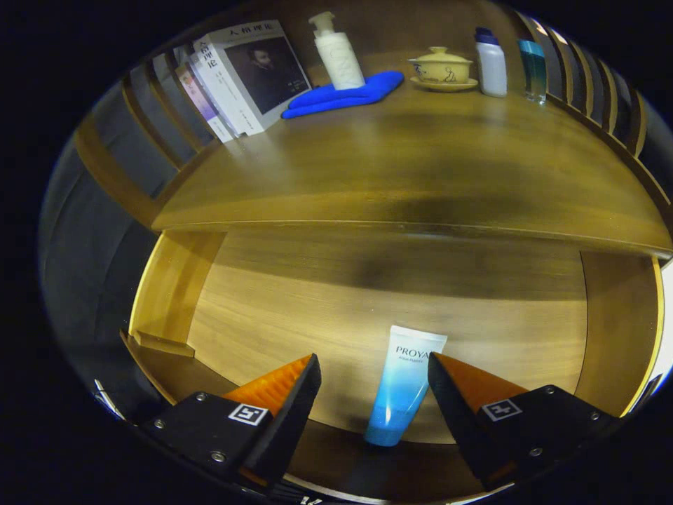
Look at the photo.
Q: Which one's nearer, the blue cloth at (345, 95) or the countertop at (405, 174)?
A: countertop
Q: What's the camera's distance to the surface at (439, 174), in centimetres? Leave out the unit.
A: 10.9
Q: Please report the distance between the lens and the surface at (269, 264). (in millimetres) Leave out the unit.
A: 274
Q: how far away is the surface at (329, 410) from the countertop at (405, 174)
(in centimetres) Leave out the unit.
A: 23.4
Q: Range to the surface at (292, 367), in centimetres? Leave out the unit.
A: 11.8
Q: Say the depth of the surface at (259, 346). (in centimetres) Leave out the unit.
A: 22.9
